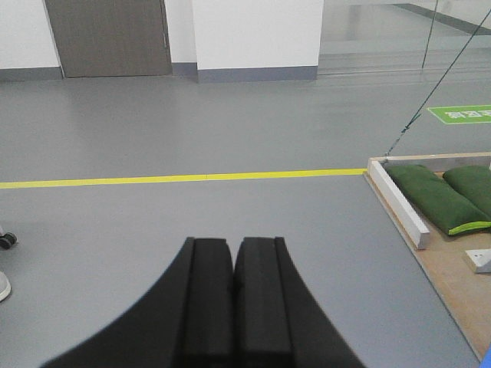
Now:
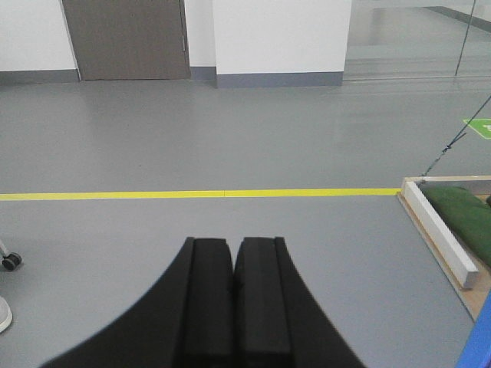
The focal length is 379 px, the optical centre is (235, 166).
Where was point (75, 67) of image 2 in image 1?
[58, 65]
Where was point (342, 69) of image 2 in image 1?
[316, 63]
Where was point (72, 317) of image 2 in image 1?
[67, 286]
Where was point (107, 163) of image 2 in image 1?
[94, 153]
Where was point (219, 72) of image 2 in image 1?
[199, 67]
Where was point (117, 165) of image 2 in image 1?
[104, 155]
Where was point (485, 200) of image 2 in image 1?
[441, 176]
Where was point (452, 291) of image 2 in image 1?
[409, 252]
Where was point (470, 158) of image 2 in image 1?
[431, 141]
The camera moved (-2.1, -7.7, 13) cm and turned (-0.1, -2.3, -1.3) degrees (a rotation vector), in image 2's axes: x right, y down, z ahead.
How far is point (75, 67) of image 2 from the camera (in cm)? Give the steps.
Same point in image 1: (58, 65)
Lens distortion: small
With the camera's turn undone = (58, 65) rotated by (0.1, 2.3, 1.3) degrees = (78, 62)
Shift in y = 62 - 67 = -5 px, too small to triangulate
Depth by eye: about 315.7 cm
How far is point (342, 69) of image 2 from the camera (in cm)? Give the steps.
Same point in image 1: (316, 63)
Lens distortion: small
With the camera's turn undone = (316, 63) rotated by (0.1, 2.3, 1.3) degrees = (334, 63)
Shift in x = 334 - 342 = -8 px, too small to triangulate
Depth by eye: about 284.3 cm
